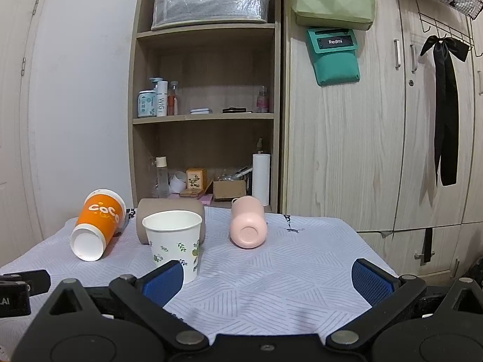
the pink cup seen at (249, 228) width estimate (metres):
0.053
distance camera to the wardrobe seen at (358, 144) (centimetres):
73.1
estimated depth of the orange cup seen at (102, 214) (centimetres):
36.0
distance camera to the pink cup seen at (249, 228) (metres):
0.390
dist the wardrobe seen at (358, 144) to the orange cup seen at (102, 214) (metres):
0.678
